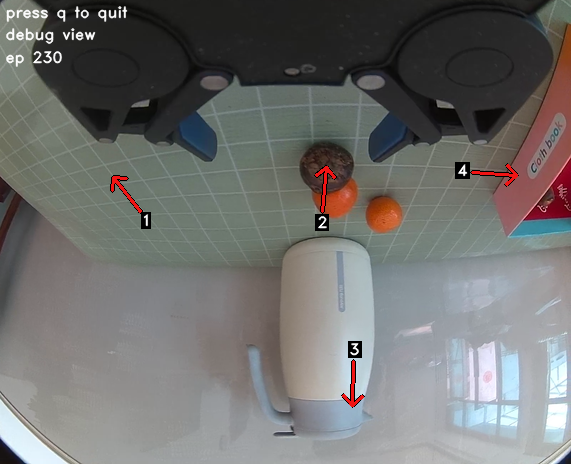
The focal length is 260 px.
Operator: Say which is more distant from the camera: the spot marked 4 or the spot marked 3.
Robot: the spot marked 3
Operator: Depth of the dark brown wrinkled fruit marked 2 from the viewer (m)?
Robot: roughly 0.20 metres
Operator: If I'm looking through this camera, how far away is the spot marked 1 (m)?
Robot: roughly 0.25 metres
